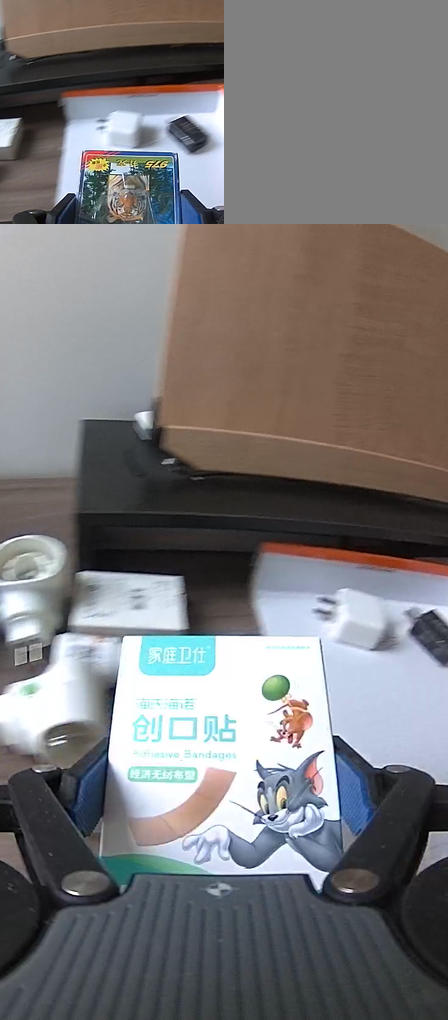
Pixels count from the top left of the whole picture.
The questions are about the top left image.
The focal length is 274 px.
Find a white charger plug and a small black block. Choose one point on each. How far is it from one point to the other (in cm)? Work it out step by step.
White charger plug: pixel (123, 128), depth: about 33.2 cm
Small black block: pixel (189, 134), depth: about 33.2 cm
Difference in the image plane: about 8.1 cm
Depth difference = 33.2 - 33.2 = 0.0 cm
Straight-line distance = sqrt(difference in the image plane^2 + depth difference^2) = sqrt(8.1^2 + 0.0^2) = 8.1 cm
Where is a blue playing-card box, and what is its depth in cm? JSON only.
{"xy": [128, 205], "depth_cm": 13.0}
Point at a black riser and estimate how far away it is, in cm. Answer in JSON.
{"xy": [125, 73], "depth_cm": 35.6}
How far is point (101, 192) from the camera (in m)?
0.135
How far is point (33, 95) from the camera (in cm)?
41.3
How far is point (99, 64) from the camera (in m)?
0.368
